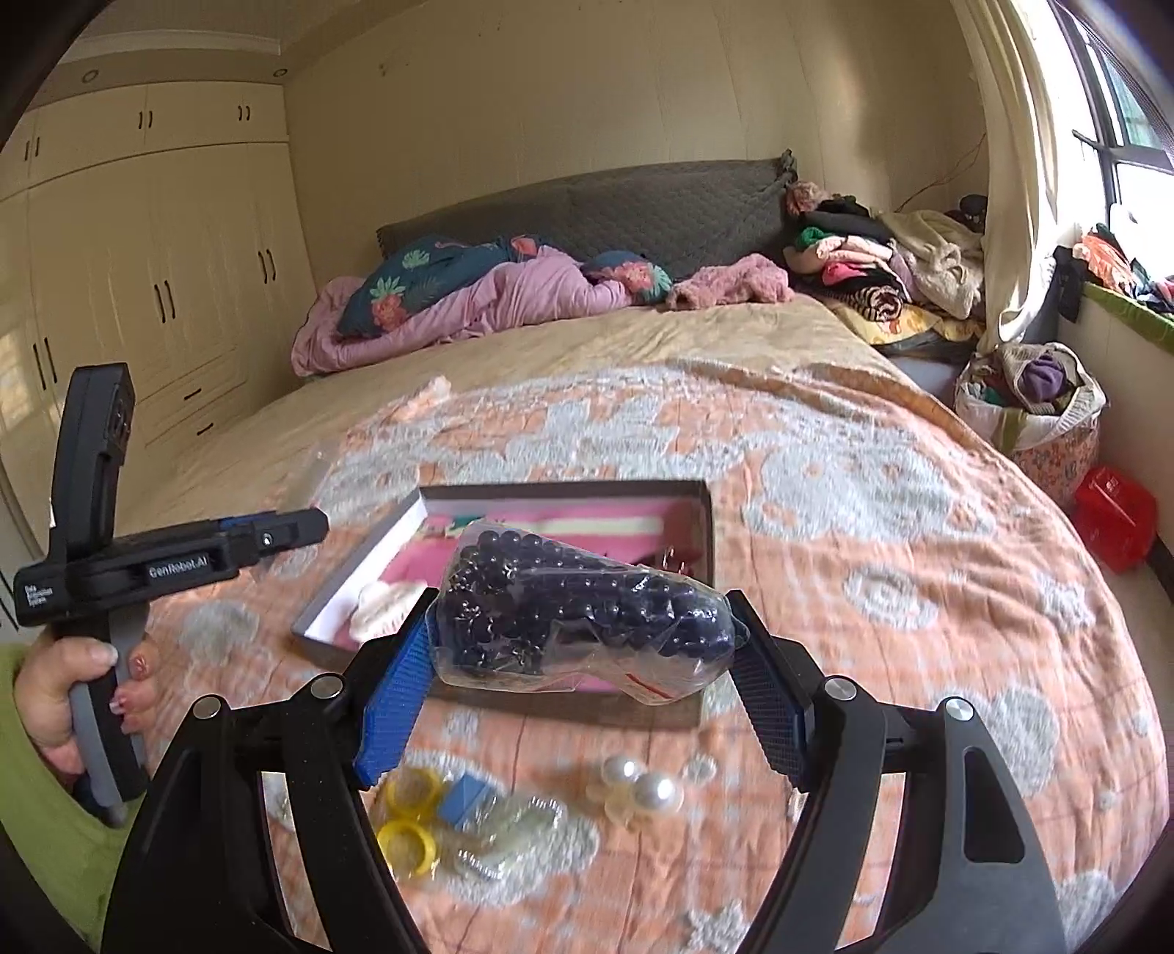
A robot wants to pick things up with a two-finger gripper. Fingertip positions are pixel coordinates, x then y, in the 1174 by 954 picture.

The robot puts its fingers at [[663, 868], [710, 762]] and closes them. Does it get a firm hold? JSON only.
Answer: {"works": false, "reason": "slips"}

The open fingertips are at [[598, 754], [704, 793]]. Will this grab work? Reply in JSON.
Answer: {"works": true}

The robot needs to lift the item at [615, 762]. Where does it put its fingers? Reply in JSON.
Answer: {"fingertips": [[605, 835], [663, 762]]}

